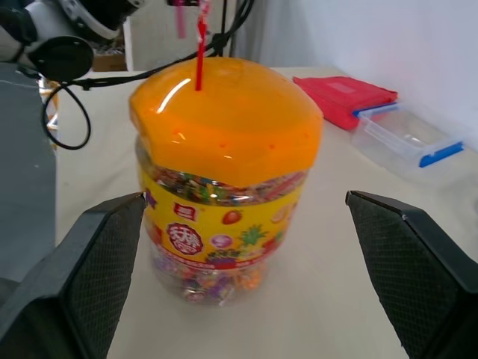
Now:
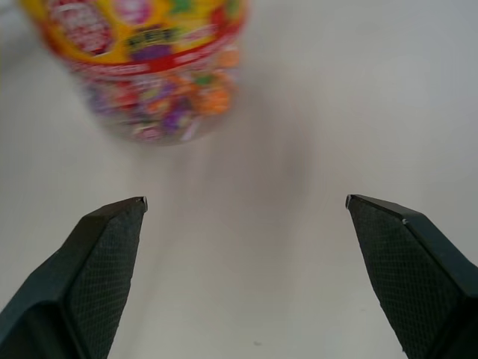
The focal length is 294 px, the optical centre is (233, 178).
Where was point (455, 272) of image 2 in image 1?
on the gripper
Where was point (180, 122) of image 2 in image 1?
[221, 292]
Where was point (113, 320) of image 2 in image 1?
on the gripper
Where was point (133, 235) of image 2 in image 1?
on the gripper
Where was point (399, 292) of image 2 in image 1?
on the gripper
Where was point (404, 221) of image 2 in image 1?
on the gripper
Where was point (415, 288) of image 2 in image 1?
on the gripper
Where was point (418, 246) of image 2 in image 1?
on the gripper
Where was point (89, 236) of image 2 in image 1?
on the gripper
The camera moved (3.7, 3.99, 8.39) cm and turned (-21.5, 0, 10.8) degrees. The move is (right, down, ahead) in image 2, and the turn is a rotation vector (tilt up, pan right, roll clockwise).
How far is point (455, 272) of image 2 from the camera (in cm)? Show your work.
Match in image 1: it moves with the camera, so can't triangulate
Estimated depth: about 5.9 cm
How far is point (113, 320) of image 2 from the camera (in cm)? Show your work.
Match in image 1: it moves with the camera, so can't triangulate
Estimated depth: about 7.2 cm
